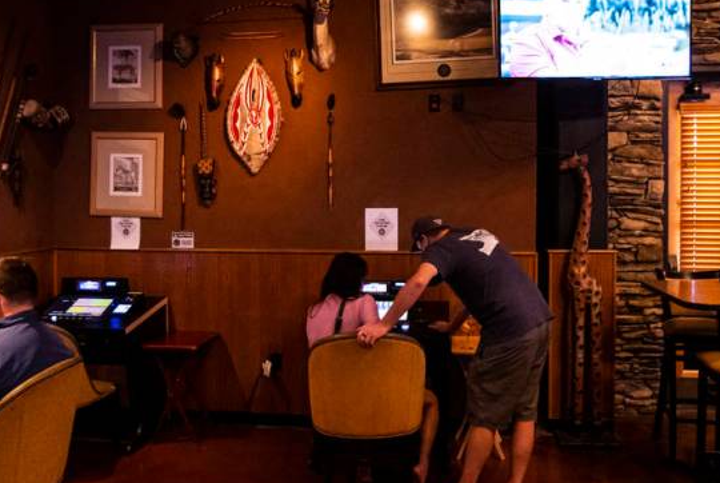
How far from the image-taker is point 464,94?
186 inches

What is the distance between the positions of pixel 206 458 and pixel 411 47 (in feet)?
10.2

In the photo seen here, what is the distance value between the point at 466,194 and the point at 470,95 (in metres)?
0.71

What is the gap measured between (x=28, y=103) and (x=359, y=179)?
7.85 ft

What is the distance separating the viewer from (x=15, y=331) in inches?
103

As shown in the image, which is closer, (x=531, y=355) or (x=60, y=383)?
(x=60, y=383)

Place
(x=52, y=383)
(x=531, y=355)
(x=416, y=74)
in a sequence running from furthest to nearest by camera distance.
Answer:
1. (x=416, y=74)
2. (x=531, y=355)
3. (x=52, y=383)

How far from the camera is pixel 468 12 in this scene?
462 cm

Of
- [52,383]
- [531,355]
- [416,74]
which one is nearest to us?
[52,383]

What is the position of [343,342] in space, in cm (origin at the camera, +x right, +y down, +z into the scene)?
(-8, 48, 325)

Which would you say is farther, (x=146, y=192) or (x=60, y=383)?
(x=146, y=192)

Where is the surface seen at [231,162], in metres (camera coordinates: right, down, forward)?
(-0.96, -0.60, 4.97)

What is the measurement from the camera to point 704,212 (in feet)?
17.5

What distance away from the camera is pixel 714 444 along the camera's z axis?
458cm

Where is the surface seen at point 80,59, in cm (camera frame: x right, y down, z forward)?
(-217, -142, 511)

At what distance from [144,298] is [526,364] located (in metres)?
2.76

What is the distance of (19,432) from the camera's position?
2525mm

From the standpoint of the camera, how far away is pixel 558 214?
4815 mm

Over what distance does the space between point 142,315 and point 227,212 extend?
37.8 inches

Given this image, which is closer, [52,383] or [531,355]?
[52,383]

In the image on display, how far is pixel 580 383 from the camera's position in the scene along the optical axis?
4.54 m

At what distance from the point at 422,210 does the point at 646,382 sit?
2235 millimetres

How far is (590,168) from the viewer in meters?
4.86
